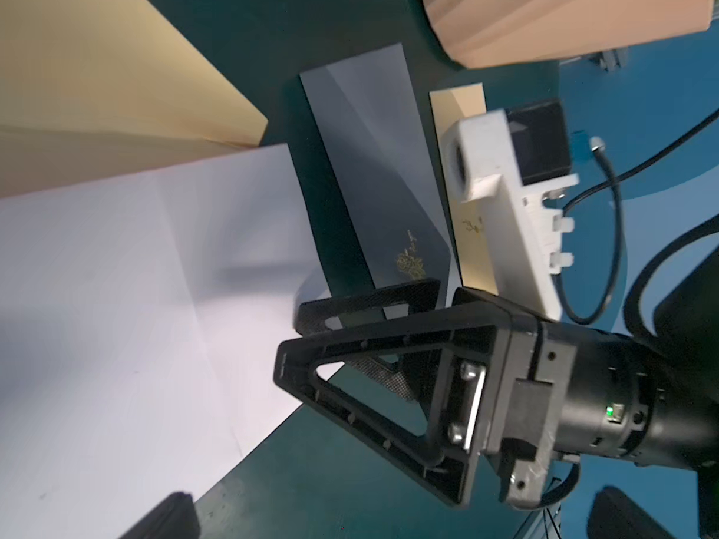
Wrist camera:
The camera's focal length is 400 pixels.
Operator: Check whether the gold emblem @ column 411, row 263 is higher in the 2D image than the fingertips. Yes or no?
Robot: Yes.
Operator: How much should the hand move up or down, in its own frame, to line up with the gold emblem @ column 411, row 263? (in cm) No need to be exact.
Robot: Down: 3 centimeters.
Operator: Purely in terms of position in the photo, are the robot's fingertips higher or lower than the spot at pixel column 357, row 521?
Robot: Higher.
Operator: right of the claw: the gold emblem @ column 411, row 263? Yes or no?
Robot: Yes.
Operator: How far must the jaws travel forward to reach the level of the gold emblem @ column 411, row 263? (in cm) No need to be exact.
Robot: Roughly 17 centimeters.
